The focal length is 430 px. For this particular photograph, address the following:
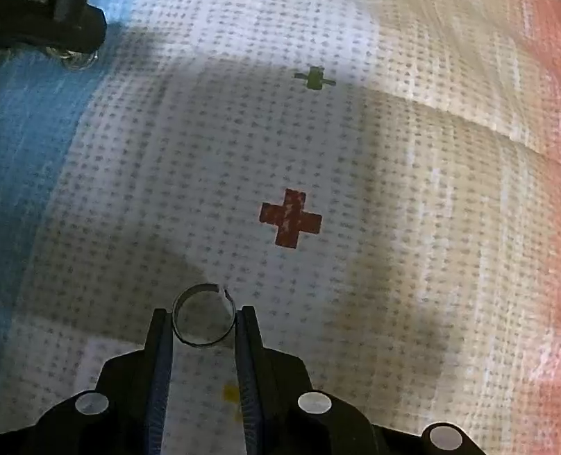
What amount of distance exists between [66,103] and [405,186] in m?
0.135

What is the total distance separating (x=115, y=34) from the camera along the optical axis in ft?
0.531

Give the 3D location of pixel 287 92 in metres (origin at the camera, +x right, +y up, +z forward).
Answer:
(0.003, 0.051, 0.157)

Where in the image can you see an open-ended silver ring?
(203, 321)

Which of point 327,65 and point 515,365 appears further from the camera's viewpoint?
point 327,65

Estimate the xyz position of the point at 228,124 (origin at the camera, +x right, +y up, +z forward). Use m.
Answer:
(-0.018, 0.037, 0.151)

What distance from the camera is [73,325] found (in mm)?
124

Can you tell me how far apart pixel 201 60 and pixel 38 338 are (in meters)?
0.121

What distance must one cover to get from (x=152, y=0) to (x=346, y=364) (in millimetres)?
169

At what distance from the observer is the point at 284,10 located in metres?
0.170

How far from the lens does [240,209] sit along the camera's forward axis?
0.466 feet

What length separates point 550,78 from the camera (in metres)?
0.182

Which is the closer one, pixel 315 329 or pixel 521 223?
pixel 315 329

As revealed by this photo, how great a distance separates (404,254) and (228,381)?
0.235 ft

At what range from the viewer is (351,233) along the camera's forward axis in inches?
5.64

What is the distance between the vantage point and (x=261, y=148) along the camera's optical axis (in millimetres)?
150

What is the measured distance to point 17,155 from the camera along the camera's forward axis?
142 millimetres
